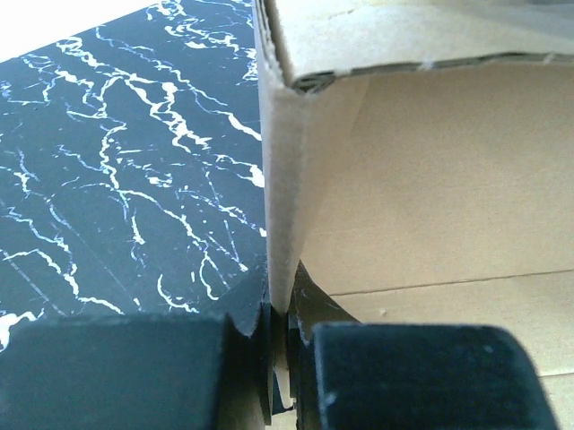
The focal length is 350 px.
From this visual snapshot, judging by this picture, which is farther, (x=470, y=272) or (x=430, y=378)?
(x=470, y=272)

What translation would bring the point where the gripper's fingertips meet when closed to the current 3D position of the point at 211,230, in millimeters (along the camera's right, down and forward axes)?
(-53, -10, 100)

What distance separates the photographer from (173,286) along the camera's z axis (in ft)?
0.732

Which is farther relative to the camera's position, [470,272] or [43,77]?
[43,77]

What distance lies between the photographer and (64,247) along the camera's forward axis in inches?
9.48

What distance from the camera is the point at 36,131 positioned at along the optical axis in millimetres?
316

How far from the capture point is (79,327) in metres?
0.033

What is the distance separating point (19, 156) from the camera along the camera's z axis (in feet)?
0.973

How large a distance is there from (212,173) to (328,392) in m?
0.266

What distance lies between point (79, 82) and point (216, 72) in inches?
5.64

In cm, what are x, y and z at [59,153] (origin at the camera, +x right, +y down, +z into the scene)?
(-19.7, -5.6, 29.8)

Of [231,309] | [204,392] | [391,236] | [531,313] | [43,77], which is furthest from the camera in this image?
[43,77]

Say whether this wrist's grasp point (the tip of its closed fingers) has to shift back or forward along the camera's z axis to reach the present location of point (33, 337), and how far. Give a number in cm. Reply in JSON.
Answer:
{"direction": "back", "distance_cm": 11.5}

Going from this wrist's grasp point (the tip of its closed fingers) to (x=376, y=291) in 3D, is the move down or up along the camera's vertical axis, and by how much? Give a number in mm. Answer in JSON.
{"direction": "down", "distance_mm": 25}

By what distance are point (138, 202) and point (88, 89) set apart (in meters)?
0.177

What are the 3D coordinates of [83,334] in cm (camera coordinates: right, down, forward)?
(-1.9, 1.1, 3.3)

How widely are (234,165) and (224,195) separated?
0.109ft

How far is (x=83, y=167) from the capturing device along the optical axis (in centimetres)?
28.8

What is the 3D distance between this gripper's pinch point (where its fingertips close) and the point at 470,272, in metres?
0.127

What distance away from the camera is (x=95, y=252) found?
0.239 m

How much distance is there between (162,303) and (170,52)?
1.018ft

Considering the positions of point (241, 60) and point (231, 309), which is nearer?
point (231, 309)

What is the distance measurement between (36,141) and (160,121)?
4.30 inches

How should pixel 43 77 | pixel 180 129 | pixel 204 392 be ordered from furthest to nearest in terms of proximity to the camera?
pixel 43 77
pixel 180 129
pixel 204 392

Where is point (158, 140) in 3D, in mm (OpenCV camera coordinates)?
(-115, -69, 308)

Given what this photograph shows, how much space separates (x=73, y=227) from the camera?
0.823 feet

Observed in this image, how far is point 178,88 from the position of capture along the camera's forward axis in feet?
1.167
